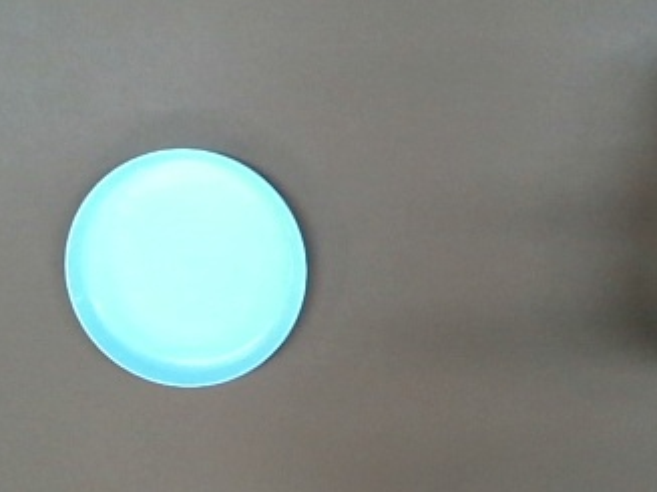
Input: is the light blue plate seen at x=187, y=250 thinner than 12 inches across
(yes/no)
Output: Yes
